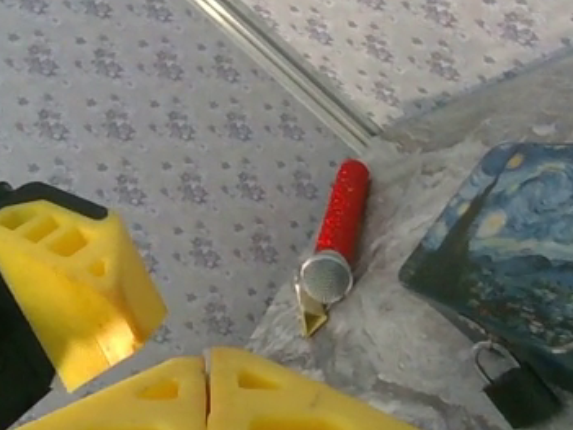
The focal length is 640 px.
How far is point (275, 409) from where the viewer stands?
0.253ft

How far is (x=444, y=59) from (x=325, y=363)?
38.4 cm

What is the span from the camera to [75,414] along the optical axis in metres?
0.074

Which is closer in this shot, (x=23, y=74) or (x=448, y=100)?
(x=23, y=74)

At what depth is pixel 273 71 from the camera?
917mm

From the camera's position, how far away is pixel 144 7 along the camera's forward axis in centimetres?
84.5

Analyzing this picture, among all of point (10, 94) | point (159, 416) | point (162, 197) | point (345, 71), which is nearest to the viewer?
point (159, 416)

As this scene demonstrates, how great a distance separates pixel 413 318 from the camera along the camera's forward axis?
1.864 feet

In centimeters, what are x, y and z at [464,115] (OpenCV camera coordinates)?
(19.9, -11.4, 74.3)

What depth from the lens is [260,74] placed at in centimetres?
91.6

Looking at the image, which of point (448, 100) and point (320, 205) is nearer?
point (448, 100)

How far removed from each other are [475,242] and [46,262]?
33.7 centimetres

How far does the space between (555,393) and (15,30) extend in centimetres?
69.4

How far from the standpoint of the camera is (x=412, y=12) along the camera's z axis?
73.4 centimetres

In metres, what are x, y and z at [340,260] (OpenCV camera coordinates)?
(0.052, 0.045, 0.667)

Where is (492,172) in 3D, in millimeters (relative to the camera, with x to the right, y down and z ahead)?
(143, -31, 469)

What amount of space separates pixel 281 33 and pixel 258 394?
2.794 ft

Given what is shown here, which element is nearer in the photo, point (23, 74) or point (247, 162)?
point (23, 74)

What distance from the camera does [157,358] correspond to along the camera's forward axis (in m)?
0.784

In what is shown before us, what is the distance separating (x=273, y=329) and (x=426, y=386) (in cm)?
28.4

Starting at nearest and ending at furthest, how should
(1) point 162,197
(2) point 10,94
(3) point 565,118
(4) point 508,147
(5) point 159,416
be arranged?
(5) point 159,416, (4) point 508,147, (3) point 565,118, (2) point 10,94, (1) point 162,197

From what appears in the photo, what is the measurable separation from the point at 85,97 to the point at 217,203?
223 mm

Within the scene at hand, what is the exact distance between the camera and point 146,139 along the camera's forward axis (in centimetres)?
81.9
